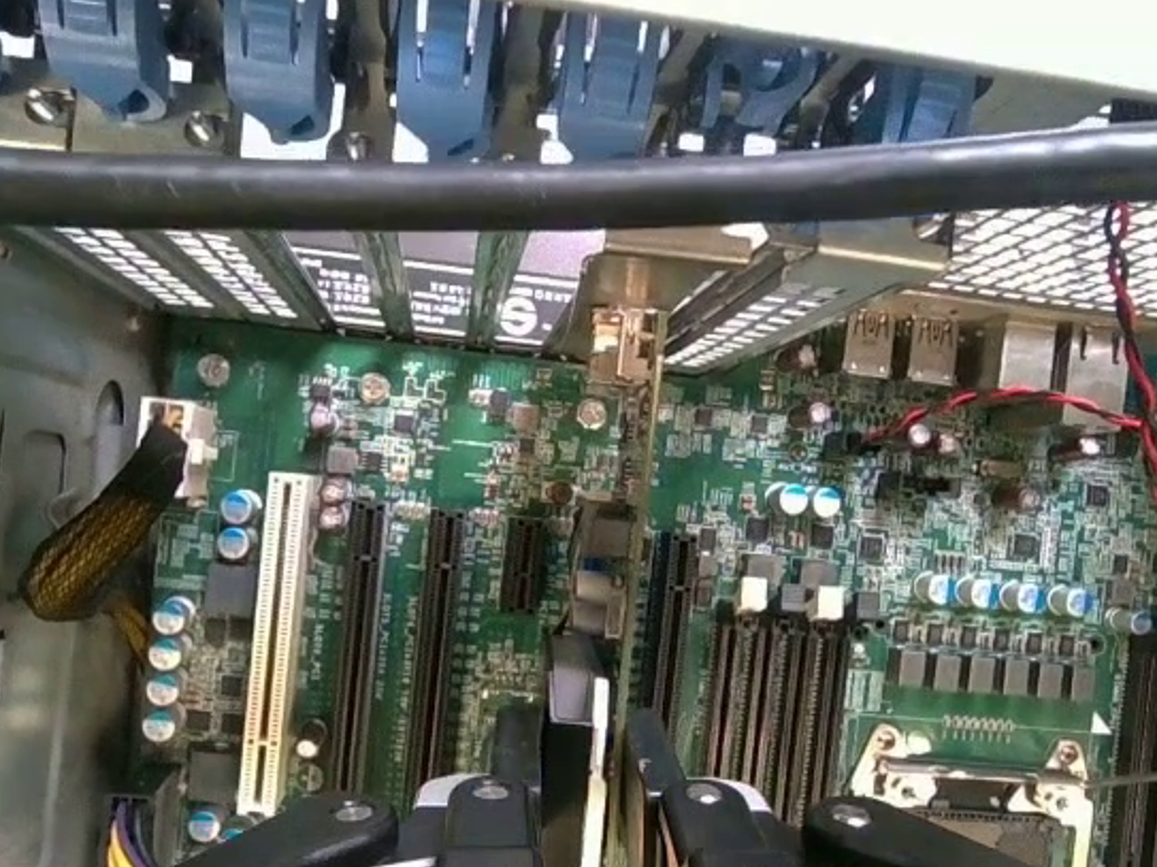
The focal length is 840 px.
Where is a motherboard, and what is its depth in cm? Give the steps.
Pixel: (895, 618)
Edge pixels: (155, 577), (1149, 609)
Size in pixels = √((1149 − 155)² + (609 − 577)²) = 995 px
True size ≈ 28.0 cm
Depth = focal length × true size ÷ size in pixels = 840 × 28.0 ÷ 995 = 23.6 cm
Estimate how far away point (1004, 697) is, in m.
0.238
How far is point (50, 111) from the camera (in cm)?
10.8
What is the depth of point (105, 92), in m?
0.102
